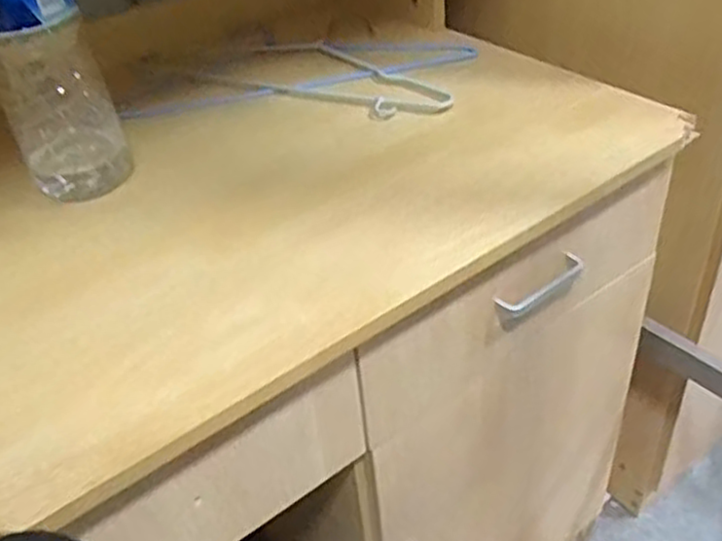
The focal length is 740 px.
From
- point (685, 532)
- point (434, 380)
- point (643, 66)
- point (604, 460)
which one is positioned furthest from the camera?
point (685, 532)

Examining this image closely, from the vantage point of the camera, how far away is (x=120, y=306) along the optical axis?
0.56 metres

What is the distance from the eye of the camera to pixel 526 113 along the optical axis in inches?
28.47

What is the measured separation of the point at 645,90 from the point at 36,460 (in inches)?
28.36

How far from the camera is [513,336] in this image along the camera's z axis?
694 mm

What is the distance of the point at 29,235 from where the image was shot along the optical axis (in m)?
0.65

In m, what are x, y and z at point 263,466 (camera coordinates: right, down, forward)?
(-0.073, 0.147, 0.554)

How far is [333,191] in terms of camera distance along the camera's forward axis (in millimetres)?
654

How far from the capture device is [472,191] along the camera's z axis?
0.64m

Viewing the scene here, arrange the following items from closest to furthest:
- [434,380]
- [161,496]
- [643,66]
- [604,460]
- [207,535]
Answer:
1. [161,496]
2. [207,535]
3. [434,380]
4. [643,66]
5. [604,460]

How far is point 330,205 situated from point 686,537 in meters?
0.89

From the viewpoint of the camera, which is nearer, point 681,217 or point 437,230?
point 437,230

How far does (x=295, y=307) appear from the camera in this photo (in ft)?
1.77

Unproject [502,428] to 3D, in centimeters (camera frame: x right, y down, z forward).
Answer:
(14.6, 16.3, 76.3)

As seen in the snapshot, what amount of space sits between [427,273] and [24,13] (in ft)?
1.20

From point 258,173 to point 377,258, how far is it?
0.573 feet

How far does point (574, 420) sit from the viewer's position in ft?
2.83

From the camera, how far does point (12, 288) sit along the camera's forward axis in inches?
23.31

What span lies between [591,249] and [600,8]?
309 millimetres

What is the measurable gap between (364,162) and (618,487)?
772mm

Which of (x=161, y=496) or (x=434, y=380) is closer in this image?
(x=161, y=496)

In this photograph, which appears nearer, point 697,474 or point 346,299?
point 346,299

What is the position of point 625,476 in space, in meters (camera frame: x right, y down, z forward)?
(0.414, 0.323, 1.159)
